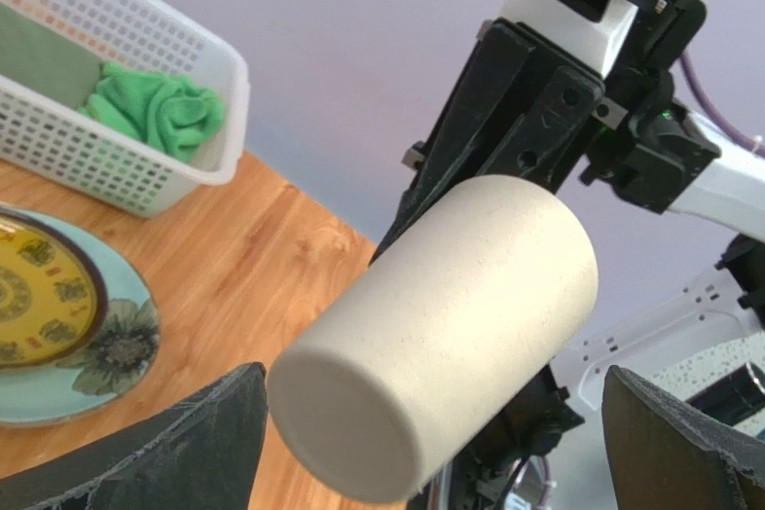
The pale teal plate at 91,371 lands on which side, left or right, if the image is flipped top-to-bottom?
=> left
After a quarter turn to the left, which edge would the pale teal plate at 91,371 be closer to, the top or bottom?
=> bottom
